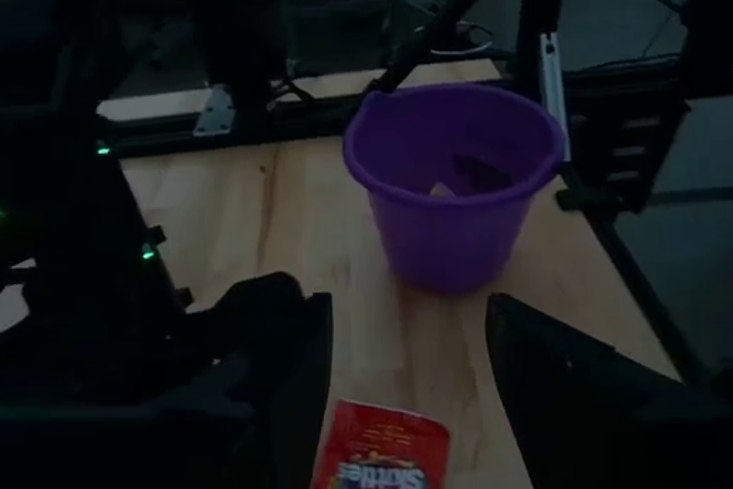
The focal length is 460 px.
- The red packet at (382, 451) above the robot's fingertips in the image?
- No.
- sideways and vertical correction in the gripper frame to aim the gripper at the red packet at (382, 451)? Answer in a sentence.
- In the gripper's frame, pointing the fingers straight at the red packet at (382, 451) calls for a shift of 0.4 cm left and 18.2 cm down.
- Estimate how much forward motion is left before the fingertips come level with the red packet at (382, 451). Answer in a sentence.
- The gripper's remaining advance to be level with the red packet at (382, 451) is 14.1 cm.
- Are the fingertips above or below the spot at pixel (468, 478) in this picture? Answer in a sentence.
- The fingertips appear above the spot at pixel (468, 478) in the picture.
